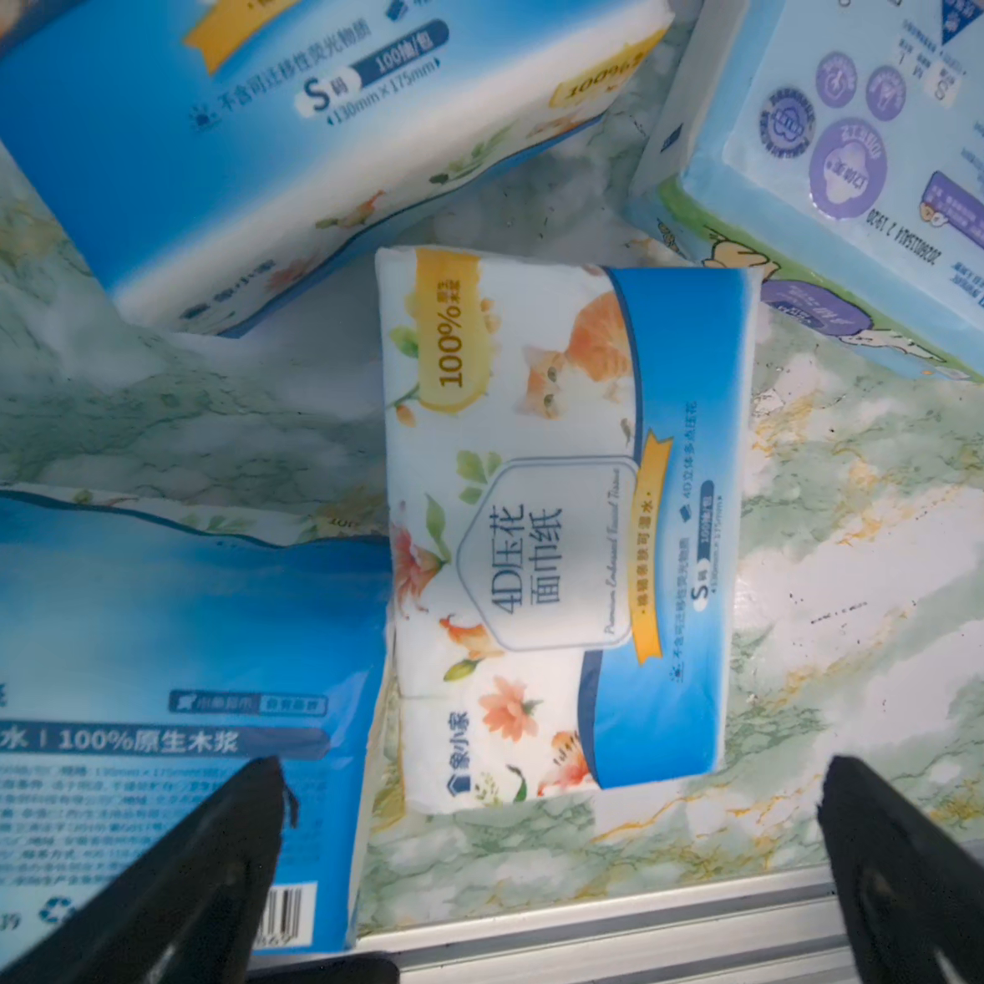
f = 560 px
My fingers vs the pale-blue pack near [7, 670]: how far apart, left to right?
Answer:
About 10.6 centimetres to the left.
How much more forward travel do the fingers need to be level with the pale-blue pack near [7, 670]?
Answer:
About 2.0 centimetres.
